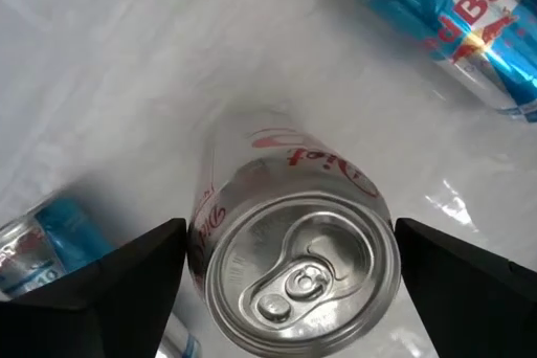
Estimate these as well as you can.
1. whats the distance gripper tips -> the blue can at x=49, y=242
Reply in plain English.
Distance from the fingertips to the blue can at x=49, y=242: 0.119 metres.
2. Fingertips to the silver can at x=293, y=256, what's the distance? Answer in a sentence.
The gap from the gripper tips to the silver can at x=293, y=256 is around 0.023 metres.
